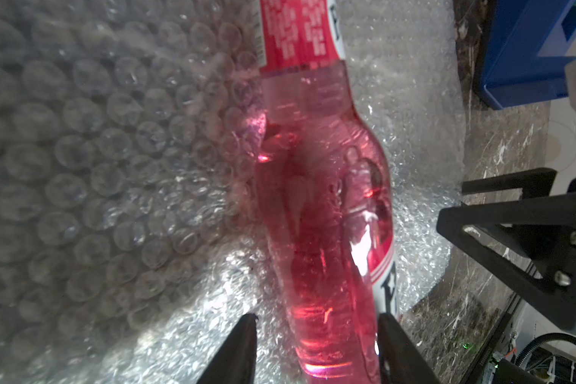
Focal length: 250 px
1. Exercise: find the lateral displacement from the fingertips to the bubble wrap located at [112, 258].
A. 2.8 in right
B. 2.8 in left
B
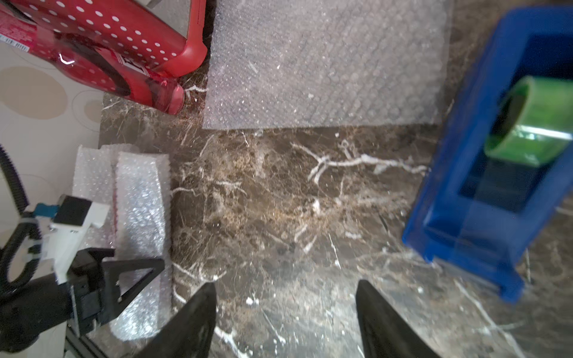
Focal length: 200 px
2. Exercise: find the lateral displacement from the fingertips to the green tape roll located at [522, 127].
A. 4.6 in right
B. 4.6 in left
A
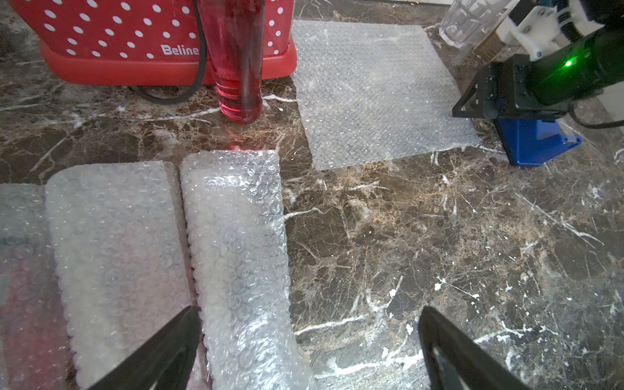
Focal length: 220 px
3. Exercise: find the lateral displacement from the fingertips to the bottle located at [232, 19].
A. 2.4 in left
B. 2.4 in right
A
